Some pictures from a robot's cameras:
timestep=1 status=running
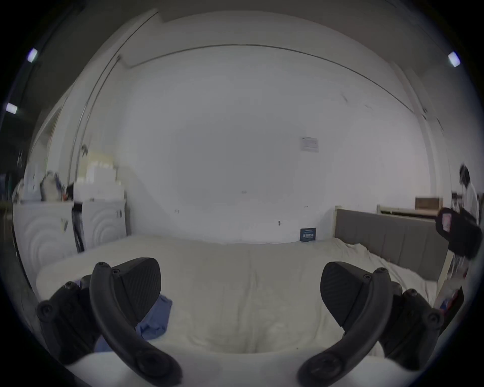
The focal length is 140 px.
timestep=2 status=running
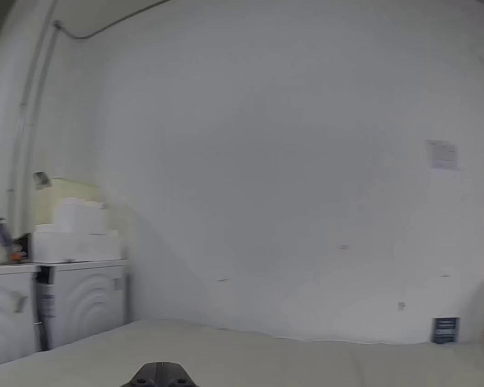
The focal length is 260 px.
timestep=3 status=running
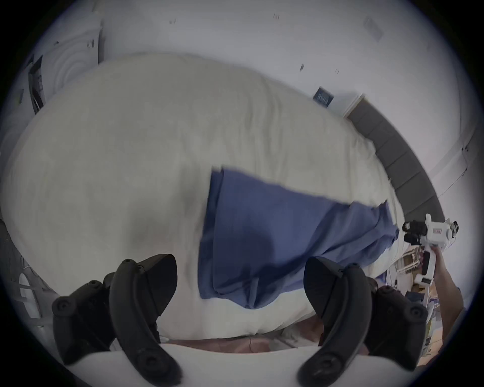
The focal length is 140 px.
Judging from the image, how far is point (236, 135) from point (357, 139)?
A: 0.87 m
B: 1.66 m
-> A: 0.87 m
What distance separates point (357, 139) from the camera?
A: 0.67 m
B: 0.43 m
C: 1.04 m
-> A: 0.67 m
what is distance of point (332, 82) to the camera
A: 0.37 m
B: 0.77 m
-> B: 0.77 m
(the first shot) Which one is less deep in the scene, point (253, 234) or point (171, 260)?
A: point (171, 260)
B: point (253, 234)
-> A: point (171, 260)
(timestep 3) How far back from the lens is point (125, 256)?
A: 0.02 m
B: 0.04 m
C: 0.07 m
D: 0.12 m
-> D: 0.12 m
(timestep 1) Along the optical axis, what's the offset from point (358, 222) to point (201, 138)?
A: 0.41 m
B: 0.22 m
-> A: 0.41 m
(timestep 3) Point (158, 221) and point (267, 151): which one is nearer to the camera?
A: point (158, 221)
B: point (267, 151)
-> A: point (158, 221)
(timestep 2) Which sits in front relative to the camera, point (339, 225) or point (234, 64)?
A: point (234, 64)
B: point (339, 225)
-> B: point (339, 225)
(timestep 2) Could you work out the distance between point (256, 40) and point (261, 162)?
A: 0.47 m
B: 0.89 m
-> B: 0.89 m
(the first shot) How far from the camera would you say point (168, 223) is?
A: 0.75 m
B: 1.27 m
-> B: 1.27 m
